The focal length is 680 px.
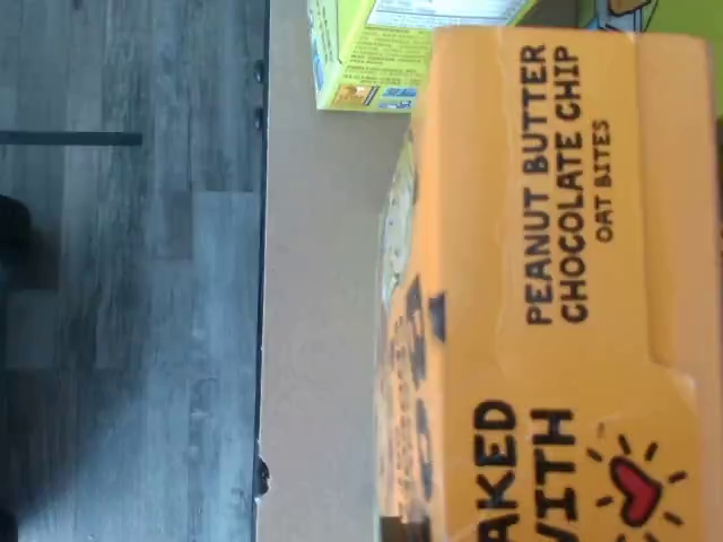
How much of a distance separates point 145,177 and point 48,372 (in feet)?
0.969

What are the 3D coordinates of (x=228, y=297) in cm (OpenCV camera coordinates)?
(-20.3, 2.0, 97.1)

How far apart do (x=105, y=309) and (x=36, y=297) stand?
0.091 m

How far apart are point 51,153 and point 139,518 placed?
0.515m

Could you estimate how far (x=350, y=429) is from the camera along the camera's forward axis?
0.836 ft

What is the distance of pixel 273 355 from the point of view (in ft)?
0.832

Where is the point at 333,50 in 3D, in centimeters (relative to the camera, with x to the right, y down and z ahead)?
(-1.2, -7.7, 22.5)

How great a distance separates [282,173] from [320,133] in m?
0.022

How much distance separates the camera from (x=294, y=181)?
0.861 ft

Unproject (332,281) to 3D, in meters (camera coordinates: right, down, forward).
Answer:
(-0.015, -0.001, 0.260)

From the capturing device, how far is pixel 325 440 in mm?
253

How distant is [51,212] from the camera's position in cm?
94.4

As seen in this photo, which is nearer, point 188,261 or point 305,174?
point 305,174

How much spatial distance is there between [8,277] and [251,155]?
1.209 feet

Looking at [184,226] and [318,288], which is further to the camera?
[184,226]

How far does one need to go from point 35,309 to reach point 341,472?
806mm

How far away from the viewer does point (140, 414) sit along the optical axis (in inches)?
36.57

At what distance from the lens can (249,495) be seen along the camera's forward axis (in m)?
0.940

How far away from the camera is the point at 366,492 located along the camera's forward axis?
0.831 ft

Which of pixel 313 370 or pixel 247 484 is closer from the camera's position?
pixel 313 370

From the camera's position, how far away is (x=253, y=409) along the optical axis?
0.957 metres
